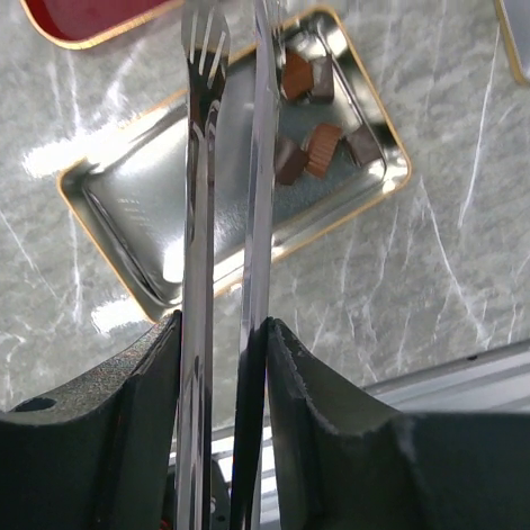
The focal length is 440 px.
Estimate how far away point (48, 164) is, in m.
0.31
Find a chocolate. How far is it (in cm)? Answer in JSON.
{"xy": [323, 141], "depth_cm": 28.5}
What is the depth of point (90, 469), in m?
0.06
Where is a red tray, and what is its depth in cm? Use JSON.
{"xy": [72, 23], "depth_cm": 28.3}
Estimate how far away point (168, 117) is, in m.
0.30
